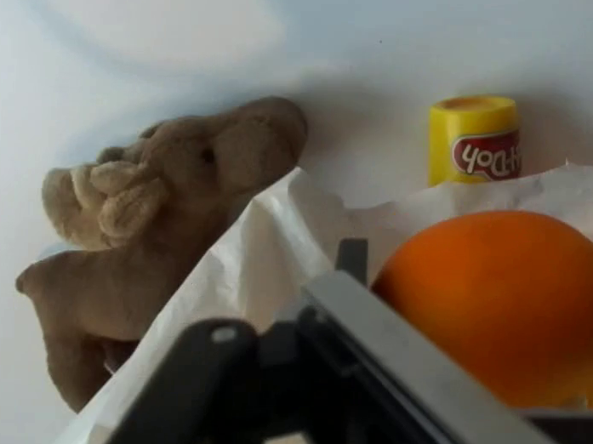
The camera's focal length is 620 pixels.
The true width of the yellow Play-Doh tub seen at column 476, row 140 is 3.9 centimeters.
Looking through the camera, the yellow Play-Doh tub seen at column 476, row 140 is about 25.9 centimeters away.
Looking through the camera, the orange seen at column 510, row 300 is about 13.6 centimeters away.
